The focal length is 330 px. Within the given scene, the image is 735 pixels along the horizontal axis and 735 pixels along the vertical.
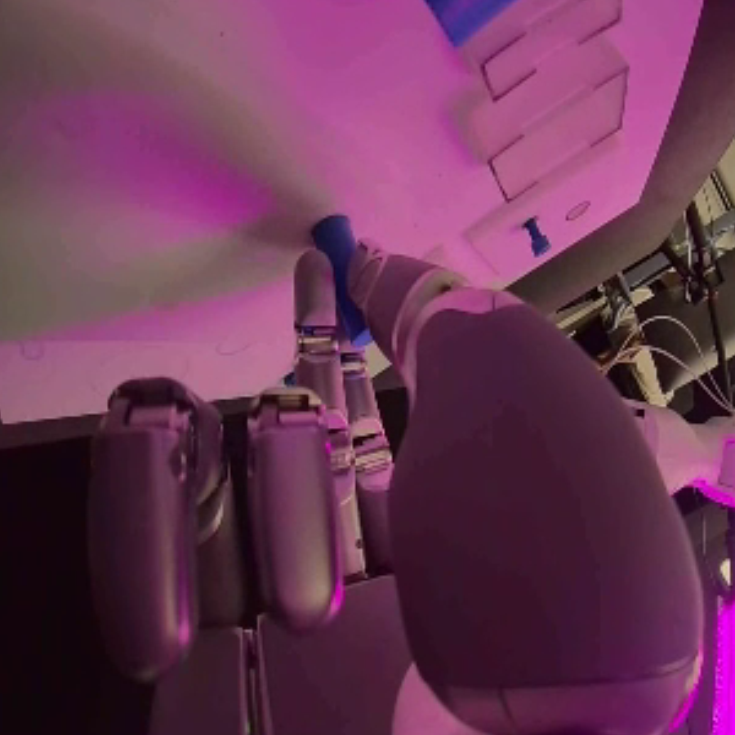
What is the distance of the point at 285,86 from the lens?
3.31 inches

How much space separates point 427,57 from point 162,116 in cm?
8.1

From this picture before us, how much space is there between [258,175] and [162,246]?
1.73 inches

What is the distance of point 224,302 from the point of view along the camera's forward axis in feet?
0.534

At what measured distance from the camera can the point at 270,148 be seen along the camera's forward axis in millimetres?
101

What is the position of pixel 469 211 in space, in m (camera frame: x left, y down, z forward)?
(-0.058, -0.074, 0.179)

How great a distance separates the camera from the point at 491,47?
3.20 inches

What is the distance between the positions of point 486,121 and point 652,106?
0.134m

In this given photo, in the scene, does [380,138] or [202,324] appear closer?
[380,138]

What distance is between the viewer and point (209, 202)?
10.8 cm

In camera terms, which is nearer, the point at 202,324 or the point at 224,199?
the point at 224,199

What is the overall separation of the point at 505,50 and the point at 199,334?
0.588 ft

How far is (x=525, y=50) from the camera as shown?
80mm

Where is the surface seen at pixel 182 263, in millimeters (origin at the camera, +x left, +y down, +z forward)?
(78, -35, 126)

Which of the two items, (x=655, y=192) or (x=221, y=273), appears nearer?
(x=221, y=273)

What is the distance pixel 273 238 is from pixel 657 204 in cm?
43.8

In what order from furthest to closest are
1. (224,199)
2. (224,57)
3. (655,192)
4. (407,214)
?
(655,192), (407,214), (224,199), (224,57)

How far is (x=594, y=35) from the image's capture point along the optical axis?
2.88 inches

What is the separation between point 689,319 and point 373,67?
1.645 metres

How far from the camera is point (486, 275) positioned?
264mm

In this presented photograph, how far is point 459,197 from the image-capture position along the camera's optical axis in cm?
16.3

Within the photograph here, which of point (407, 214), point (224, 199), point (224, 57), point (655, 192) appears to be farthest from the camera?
point (655, 192)

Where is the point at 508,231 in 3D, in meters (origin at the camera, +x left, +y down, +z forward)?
(-0.094, -0.076, 0.204)
